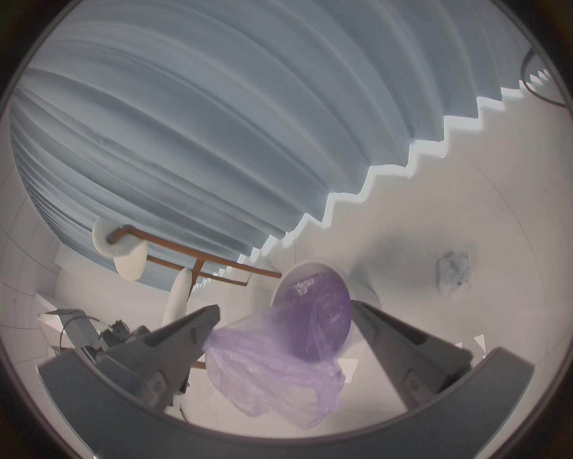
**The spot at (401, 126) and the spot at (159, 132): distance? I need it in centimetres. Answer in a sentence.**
Taking depth into account, the spot at (401, 126) and the spot at (159, 132) are 82.4cm apart.

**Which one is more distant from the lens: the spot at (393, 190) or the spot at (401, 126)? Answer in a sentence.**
Ranking the spot at (393, 190) and the spot at (401, 126) by depth, the farther comes out as the spot at (393, 190).

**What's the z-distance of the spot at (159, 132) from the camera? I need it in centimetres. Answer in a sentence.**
The distance between the lens and the spot at (159, 132) is 39.0cm.

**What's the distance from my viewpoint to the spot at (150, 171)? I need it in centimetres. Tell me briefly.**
The spot at (150, 171) is at a depth of 44.4cm.

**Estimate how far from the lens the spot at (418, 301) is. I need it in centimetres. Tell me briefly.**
The spot at (418, 301) lies at roughly 30.4cm from the camera.

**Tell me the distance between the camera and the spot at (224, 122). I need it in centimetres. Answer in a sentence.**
Along the camera's viewing axis, the spot at (224, 122) is 40.6cm out.

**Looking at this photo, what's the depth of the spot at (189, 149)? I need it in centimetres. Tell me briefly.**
The camera depth at the spot at (189, 149) is 46.3cm.

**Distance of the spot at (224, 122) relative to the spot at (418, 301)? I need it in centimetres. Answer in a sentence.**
Between the spot at (418, 301) and the spot at (224, 122), the distance is 75.8cm.

